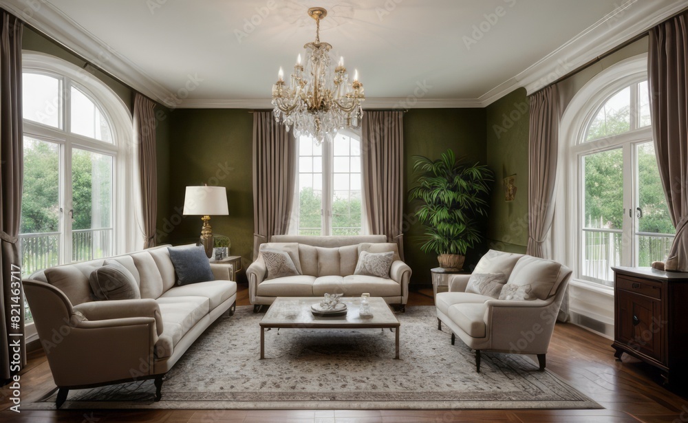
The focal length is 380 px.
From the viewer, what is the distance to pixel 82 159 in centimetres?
421

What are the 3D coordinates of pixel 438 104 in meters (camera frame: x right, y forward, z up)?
(1.45, 5.81, 1.64)

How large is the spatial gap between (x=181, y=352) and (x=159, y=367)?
0.33m

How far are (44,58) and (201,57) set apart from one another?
139cm

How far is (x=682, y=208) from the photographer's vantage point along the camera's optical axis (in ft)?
9.30

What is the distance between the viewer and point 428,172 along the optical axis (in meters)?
5.83

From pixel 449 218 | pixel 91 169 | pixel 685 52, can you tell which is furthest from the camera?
pixel 449 218

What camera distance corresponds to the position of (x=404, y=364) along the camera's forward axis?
9.93ft

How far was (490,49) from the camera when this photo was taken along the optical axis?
397 cm

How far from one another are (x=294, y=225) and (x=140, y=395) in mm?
3579

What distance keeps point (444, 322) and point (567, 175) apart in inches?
91.7

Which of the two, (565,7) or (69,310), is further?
(565,7)

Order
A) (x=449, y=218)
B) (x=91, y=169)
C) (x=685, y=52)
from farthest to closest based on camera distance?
1. (x=449, y=218)
2. (x=91, y=169)
3. (x=685, y=52)

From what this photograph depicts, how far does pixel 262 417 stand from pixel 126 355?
95cm

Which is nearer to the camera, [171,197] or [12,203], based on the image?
[12,203]

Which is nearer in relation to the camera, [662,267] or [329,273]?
[662,267]

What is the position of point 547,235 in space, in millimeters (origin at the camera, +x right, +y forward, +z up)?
(2390, 4445, -282)

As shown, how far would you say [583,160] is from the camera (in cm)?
426

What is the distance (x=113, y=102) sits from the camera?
4.54 metres

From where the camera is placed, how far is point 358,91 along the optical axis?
324 cm

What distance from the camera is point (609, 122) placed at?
154 inches

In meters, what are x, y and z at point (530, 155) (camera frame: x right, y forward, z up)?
(2.25, 4.59, 0.68)

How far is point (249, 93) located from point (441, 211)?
3200 mm
